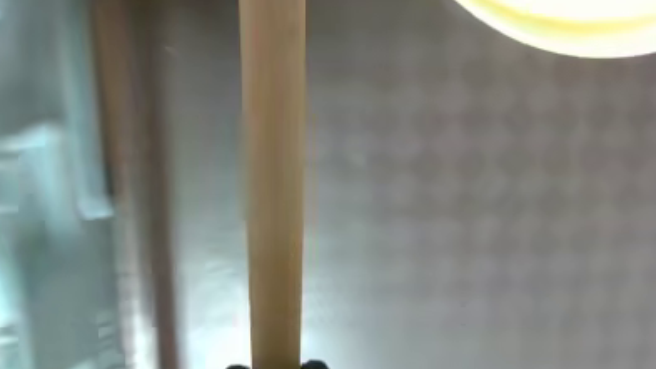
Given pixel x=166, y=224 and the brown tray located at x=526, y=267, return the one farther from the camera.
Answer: brown tray located at x=526, y=267
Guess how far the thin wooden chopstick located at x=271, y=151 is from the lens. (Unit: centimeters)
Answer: 7.1
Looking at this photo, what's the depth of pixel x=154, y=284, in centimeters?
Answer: 20.2
